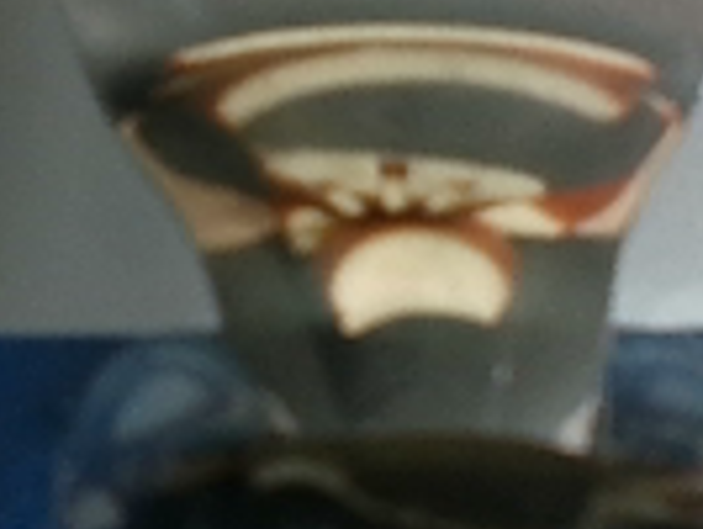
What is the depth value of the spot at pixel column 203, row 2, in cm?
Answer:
9.5 centimeters
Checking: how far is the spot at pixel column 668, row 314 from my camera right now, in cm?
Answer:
13.1 centimeters
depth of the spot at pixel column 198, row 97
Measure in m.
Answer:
0.096 meters
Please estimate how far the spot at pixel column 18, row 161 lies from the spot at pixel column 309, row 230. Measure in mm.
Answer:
39 millimeters
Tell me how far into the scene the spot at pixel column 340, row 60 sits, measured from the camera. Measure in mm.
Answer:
95 millimeters
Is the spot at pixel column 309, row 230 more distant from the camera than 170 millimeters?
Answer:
no
